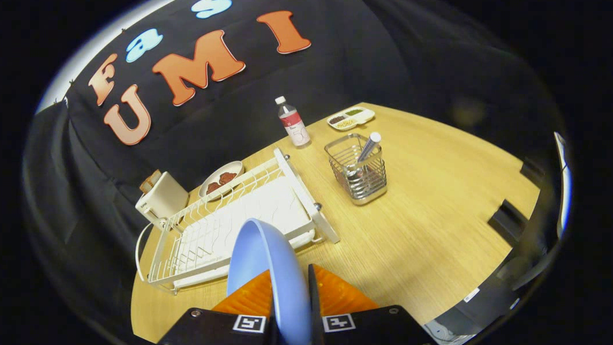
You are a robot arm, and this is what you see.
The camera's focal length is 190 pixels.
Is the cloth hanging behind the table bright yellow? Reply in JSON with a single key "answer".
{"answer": "no"}
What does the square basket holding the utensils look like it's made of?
It looks like it's made of metal wire.
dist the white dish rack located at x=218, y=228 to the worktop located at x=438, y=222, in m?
approximately 0.459 metres
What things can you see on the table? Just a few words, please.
Dish rack, bottle, wire basket, plates, white container
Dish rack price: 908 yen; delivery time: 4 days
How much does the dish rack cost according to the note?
The dish rack costs 908 yen.
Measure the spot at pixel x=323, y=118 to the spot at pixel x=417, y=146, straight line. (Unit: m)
approximately 0.498 metres
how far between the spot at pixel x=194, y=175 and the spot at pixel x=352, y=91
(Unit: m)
approximately 0.867 metres
